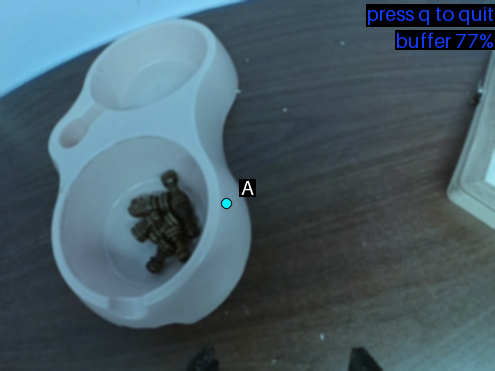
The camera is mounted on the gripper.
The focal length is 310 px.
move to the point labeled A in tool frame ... Left by 3.7cm, up by 0.4cm, forward by 11.6cm.
